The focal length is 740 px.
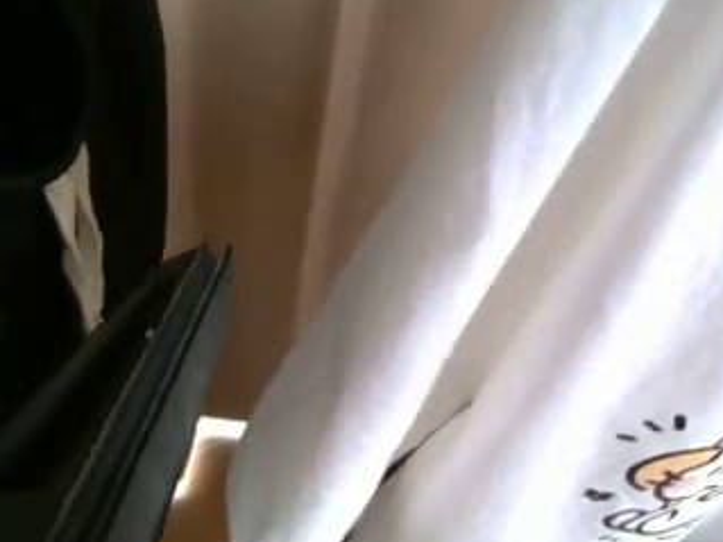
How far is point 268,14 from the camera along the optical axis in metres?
0.62

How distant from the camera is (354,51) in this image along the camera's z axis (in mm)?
709

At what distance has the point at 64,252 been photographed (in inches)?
12.22

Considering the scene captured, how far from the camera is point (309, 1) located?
2.089 feet

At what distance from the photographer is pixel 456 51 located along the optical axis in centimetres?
74.6

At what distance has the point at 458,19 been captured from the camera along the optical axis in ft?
2.37

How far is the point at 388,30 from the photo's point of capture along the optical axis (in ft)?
2.34

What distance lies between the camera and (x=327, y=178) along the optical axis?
840 millimetres

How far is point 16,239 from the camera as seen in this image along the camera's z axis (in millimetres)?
285
